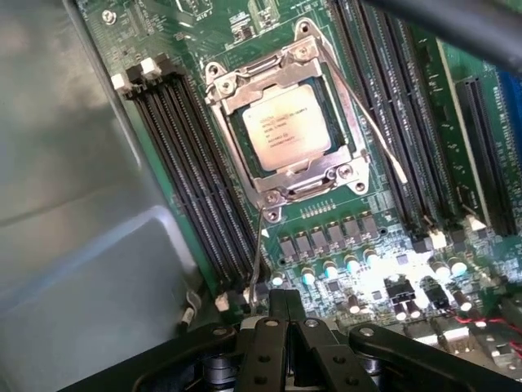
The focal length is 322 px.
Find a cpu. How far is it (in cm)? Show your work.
Location: (287, 126)
Edge pixels: (272, 87), (297, 160)
Size in the image = √((297 - 272)² + (160 - 87)²) = 77 px
Real size ≈ 4.3 cm
Distance = focal length · real size / size in the image = 322 · 4.3 / 77 = 18.0 cm
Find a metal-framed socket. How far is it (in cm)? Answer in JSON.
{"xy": [245, 77], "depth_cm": 18.1}
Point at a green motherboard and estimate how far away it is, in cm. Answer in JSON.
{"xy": [164, 33], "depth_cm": 18.6}
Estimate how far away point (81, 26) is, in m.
0.190
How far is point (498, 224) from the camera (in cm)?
18.0
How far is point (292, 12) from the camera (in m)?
0.173
